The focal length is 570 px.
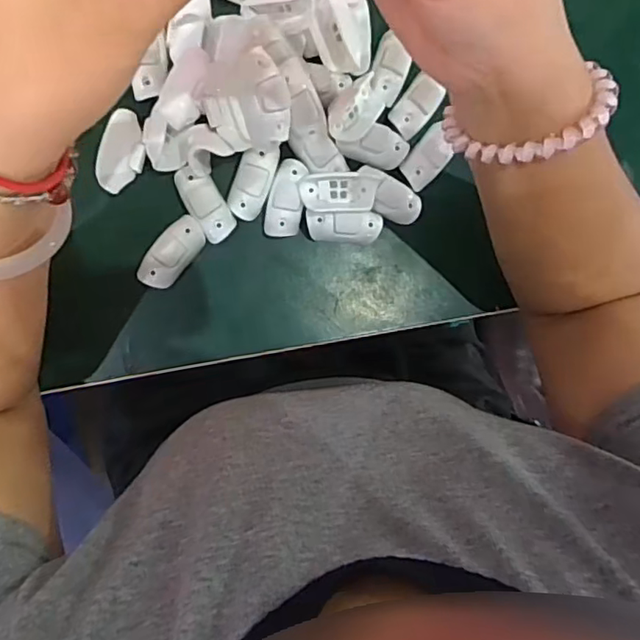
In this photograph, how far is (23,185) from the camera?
0.682ft

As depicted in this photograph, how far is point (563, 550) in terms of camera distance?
232mm

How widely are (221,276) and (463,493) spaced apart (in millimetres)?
224

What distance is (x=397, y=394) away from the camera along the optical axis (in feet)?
1.079

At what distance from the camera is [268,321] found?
42.0 centimetres

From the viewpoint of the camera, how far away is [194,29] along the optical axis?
36.9 cm

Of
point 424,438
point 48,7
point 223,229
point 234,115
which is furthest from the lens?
point 223,229

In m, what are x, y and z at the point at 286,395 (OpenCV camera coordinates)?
(-0.020, 0.045, 0.338)

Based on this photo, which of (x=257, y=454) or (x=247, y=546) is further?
(x=257, y=454)

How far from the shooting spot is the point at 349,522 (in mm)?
264

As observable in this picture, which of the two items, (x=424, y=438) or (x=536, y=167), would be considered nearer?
(x=536, y=167)

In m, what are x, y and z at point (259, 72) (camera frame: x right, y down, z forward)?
(-0.035, -0.142, 0.327)

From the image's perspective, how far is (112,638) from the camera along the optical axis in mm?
218

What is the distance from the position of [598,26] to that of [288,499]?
40.7cm

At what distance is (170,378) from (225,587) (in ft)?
1.189

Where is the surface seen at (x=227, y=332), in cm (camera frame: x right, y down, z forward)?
(-6.7, 0.9, 41.3)

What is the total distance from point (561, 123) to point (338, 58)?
0.190 meters

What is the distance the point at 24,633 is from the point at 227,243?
26.2 cm

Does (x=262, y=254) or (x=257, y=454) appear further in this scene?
(x=262, y=254)

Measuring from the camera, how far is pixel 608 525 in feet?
0.789

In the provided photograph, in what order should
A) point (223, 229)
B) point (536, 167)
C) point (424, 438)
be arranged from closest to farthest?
point (536, 167) → point (424, 438) → point (223, 229)

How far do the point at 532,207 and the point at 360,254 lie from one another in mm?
148

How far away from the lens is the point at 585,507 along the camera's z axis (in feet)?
0.826
